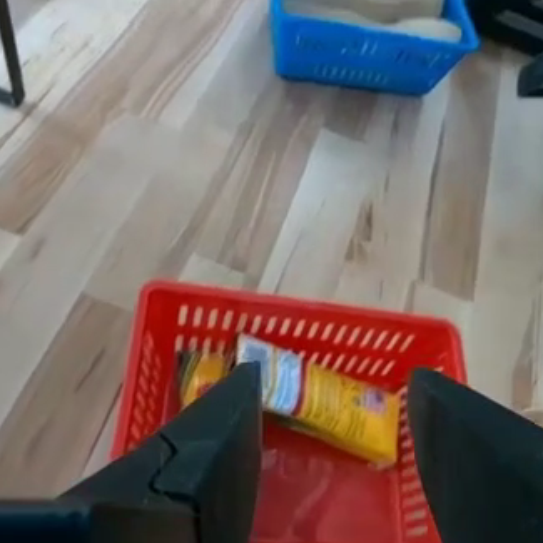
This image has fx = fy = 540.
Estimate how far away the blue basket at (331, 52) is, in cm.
39.1
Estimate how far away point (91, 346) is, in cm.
27.7
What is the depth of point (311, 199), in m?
0.360
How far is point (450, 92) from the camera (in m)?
0.452
